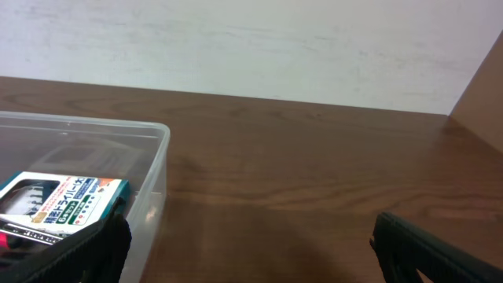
the box at <55, 145> left-right offset from the gripper axis: 0.227 metres left
jaw tips to the box at <55, 145> forward along the gripper's axis: 0.192 metres
